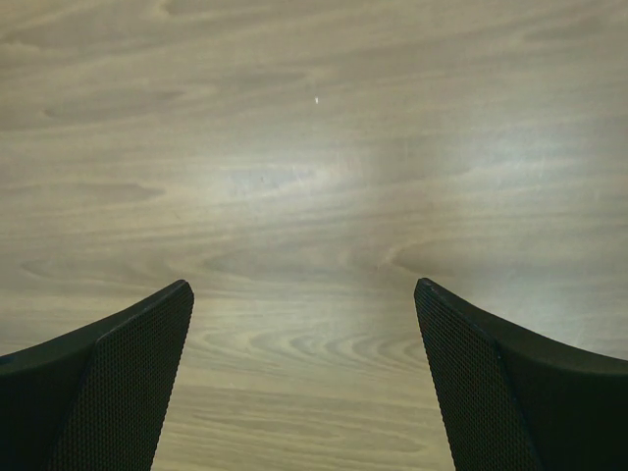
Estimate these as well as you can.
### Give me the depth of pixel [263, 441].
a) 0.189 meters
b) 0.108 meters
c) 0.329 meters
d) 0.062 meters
c

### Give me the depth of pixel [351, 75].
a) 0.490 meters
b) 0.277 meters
b

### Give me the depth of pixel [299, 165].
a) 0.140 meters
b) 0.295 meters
b

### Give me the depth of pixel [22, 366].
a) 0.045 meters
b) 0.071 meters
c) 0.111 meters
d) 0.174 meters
b

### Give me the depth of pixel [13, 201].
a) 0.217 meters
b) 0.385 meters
b

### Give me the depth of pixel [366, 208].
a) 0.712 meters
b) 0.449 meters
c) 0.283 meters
c

